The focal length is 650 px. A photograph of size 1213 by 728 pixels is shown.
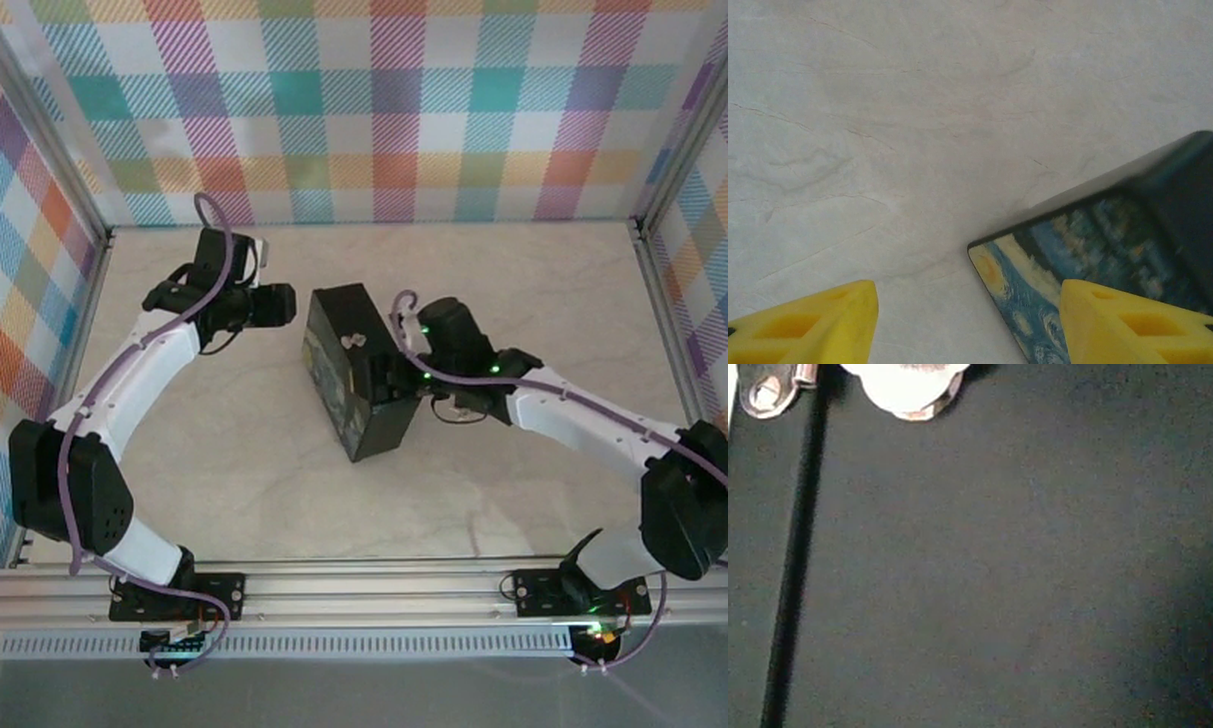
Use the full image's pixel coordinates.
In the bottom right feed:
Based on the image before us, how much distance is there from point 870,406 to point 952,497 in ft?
0.065

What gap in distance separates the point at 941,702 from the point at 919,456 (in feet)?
0.105

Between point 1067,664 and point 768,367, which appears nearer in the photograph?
point 1067,664

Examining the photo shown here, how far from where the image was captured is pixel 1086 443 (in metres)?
0.077

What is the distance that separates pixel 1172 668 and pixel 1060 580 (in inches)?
0.61

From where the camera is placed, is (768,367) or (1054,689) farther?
(768,367)

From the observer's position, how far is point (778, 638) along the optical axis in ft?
0.290

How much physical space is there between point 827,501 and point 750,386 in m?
0.021

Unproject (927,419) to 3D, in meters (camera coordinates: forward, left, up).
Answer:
(0.087, 0.006, 0.017)

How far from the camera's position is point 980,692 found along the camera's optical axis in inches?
3.02

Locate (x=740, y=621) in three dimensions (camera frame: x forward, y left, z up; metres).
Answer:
(0.090, 0.032, -0.010)

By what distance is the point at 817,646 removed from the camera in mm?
88

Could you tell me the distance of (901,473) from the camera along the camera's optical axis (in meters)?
0.088

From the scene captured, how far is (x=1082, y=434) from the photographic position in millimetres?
78

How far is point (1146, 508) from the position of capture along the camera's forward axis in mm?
72

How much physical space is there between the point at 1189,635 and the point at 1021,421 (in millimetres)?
33

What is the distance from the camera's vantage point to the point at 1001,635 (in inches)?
3.04

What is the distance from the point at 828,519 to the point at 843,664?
2.0 centimetres

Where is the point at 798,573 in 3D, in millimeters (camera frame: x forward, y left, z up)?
(91, 24, -4)

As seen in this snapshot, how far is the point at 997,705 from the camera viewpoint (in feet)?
0.248
